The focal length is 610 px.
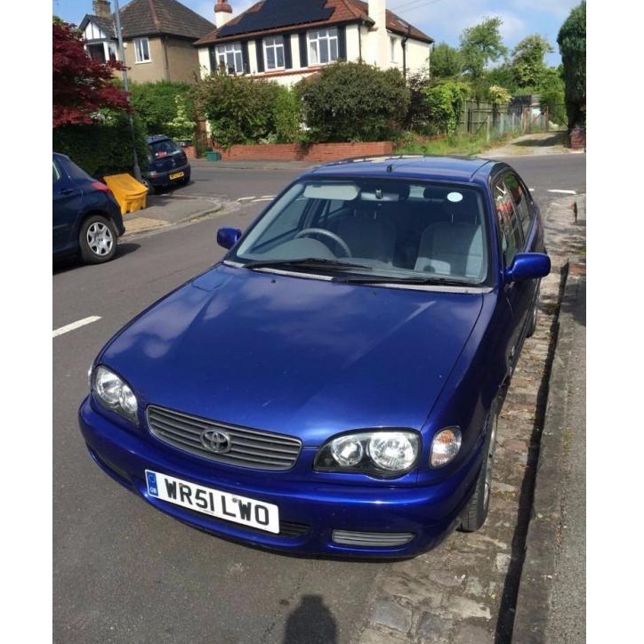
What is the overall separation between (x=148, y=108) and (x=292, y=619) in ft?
105

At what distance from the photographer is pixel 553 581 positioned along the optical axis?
2559 mm

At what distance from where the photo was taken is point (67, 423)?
13.0 feet

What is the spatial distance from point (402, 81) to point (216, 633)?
88.1 ft

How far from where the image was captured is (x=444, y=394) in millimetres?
2371

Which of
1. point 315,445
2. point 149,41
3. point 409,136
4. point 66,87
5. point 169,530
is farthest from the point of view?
point 149,41

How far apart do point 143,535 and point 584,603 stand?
1940mm

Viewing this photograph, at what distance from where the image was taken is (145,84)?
3296 centimetres

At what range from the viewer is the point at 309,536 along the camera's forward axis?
2.34 metres

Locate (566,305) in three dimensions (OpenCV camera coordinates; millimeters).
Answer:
(2362, -160, 5926)

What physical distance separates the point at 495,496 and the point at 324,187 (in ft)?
7.19

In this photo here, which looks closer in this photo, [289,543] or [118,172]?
[289,543]

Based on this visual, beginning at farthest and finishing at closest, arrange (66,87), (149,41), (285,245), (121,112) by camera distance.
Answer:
1. (149,41)
2. (121,112)
3. (66,87)
4. (285,245)

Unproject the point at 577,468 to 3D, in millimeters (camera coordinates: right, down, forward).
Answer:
(1386, 793, 3337)

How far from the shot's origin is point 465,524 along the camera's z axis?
2832 millimetres

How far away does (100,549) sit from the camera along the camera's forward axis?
282 centimetres

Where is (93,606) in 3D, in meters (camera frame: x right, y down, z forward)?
(-0.93, 1.16, 2.50)

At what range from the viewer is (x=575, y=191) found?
48.3ft

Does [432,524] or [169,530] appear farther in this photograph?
[169,530]

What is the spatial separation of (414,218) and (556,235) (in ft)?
21.8

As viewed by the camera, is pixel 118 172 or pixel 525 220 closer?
pixel 525 220

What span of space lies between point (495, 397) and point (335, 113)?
2514 centimetres

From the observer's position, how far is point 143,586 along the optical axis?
259 centimetres
